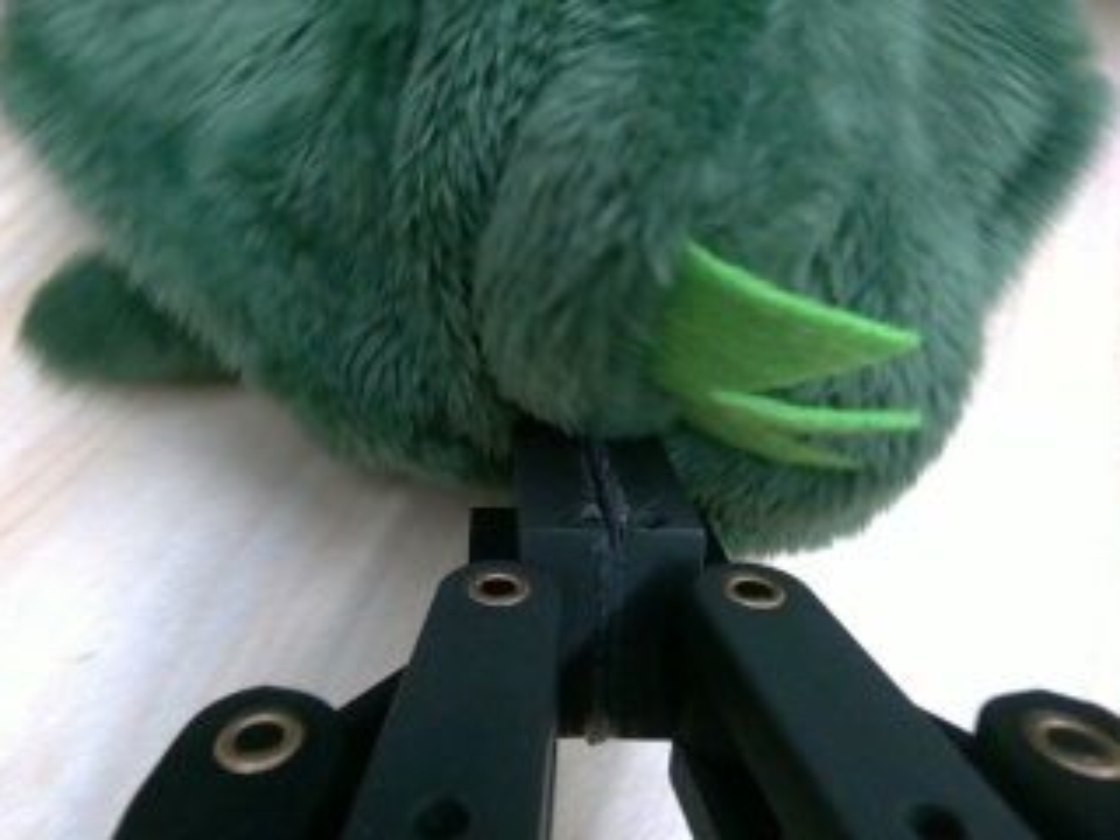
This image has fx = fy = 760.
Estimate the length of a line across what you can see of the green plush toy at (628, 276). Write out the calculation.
Real span: about 14.0 cm
Edges: (57, 276), (1009, 276)
Span in pixels = 1009 - 57 = 952 px
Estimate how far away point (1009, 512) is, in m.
0.13
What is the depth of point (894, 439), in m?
0.08
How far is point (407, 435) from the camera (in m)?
0.09
